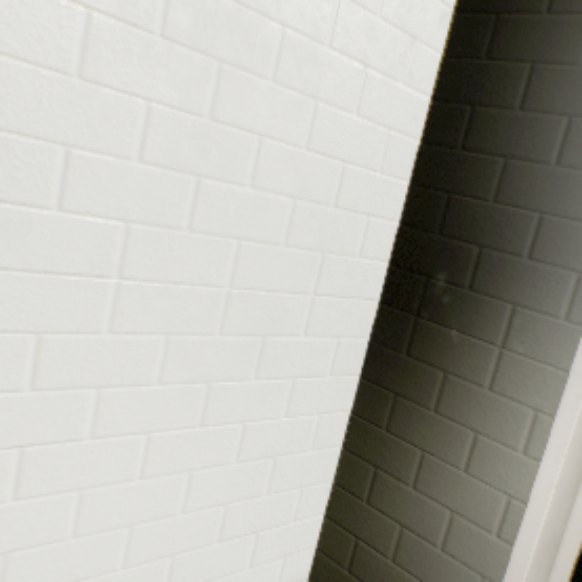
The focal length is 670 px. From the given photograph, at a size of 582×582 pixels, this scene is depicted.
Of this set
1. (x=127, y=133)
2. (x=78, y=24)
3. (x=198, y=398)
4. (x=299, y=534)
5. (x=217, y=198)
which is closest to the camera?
(x=78, y=24)

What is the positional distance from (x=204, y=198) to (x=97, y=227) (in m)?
0.35

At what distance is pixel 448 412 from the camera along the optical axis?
253cm

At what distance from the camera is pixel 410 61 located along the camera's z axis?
2.56 m

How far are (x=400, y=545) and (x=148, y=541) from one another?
1.01 meters

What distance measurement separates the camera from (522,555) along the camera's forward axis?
7.36 ft

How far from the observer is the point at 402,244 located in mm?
2749

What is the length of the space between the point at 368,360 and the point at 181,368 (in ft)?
3.01

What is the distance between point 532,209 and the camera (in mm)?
2341

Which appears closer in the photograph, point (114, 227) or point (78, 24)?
point (78, 24)

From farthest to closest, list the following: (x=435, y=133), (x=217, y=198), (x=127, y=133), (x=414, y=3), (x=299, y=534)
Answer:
(x=299, y=534) > (x=435, y=133) > (x=414, y=3) > (x=217, y=198) > (x=127, y=133)

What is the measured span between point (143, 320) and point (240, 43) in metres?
0.87

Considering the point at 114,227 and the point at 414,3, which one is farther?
the point at 414,3

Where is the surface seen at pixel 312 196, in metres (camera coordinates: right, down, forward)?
(0.09, -0.33, 2.41)

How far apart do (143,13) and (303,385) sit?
141cm

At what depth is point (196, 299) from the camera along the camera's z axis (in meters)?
2.20

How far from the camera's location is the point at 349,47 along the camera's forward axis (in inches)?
92.4

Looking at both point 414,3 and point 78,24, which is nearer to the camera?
point 78,24

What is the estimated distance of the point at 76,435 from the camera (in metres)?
2.04

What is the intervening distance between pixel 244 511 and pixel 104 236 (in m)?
1.26

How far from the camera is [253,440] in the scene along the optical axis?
2.54m

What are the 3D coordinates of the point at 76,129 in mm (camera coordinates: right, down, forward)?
(-533, -403, 1817)

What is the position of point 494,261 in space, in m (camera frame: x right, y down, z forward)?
(0.76, -0.10, 2.43)
